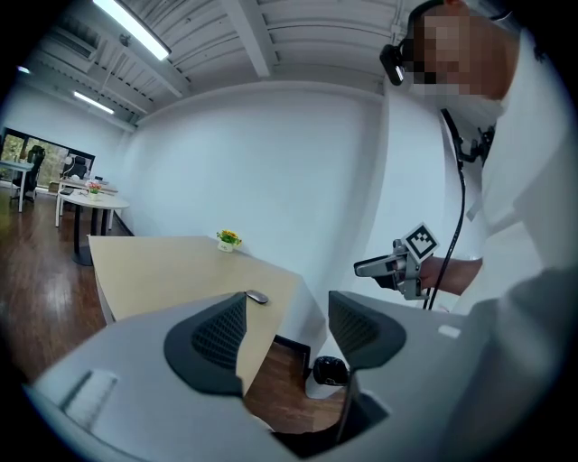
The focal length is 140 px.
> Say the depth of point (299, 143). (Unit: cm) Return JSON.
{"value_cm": 111.5}
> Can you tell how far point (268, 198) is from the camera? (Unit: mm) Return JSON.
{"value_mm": 1151}
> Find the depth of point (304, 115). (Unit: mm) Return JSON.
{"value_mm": 1111}
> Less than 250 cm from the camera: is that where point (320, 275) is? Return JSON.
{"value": true}
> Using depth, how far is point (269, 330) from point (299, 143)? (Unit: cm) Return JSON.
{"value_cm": 135.2}
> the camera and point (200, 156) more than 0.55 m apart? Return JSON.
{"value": true}
